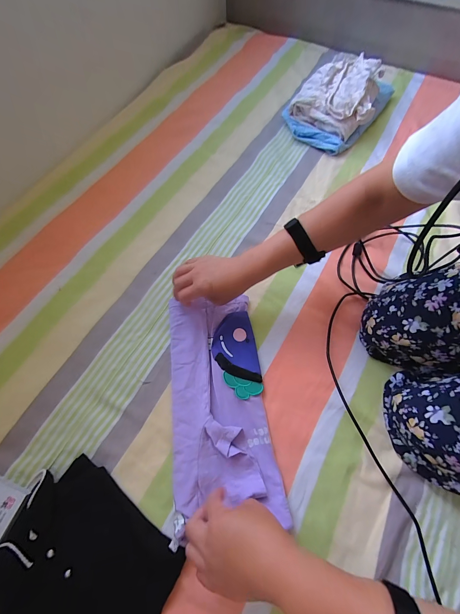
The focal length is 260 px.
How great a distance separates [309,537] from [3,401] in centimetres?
52.8

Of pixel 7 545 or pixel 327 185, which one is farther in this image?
pixel 327 185

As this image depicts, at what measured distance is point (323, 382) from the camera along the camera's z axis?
1.518 ft

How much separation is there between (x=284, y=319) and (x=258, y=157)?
1.512 feet

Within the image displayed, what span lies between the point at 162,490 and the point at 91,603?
13.7cm

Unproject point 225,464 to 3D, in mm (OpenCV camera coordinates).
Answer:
(-7, 246, 409)

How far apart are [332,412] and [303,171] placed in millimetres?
585

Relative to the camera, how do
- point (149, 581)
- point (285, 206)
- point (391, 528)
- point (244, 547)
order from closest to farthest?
1. point (244, 547)
2. point (149, 581)
3. point (391, 528)
4. point (285, 206)

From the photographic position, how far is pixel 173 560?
0.356 metres

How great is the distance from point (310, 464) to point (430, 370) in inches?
10.22

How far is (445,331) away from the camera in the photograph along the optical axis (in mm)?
388

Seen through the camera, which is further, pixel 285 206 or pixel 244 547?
pixel 285 206

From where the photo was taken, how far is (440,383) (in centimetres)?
39.7

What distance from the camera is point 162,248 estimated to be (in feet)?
1.853

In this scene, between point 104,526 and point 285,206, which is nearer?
point 104,526

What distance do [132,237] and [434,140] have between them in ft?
1.761

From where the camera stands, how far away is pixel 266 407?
17.65 inches

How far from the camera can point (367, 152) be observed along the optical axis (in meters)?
0.697

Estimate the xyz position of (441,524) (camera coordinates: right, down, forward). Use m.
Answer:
(0.316, 0.325, 0.390)

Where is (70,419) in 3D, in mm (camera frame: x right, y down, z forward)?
(-268, 189, 438)

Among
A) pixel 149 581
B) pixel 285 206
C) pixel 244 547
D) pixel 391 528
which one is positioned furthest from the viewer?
pixel 285 206

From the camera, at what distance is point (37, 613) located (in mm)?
322

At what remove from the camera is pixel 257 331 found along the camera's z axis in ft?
1.768
